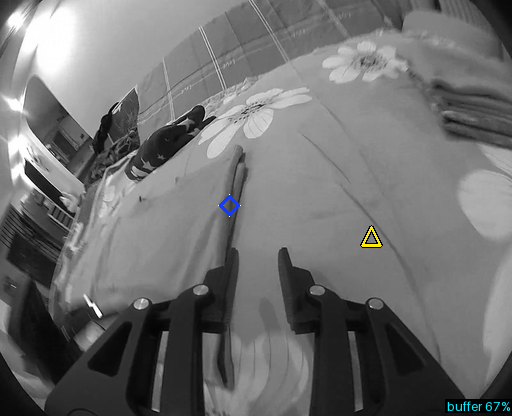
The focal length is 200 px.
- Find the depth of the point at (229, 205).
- 206 mm
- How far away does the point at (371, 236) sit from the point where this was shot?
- 111 mm
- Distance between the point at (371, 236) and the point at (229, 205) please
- 141 mm
